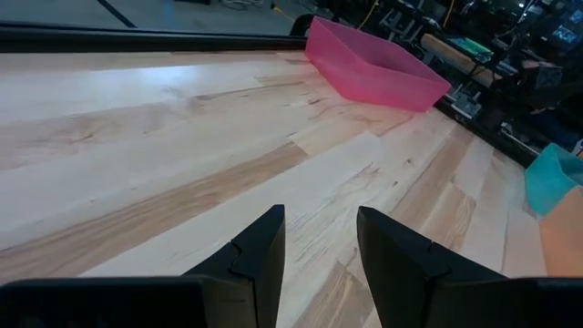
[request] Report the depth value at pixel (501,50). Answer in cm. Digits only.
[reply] 175.6
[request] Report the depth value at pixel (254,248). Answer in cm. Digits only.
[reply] 7.2
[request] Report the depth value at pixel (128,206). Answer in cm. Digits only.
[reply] 19.4
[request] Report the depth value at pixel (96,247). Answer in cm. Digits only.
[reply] 16.7
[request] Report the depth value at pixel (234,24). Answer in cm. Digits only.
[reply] 296.2
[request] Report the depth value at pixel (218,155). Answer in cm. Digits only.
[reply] 26.4
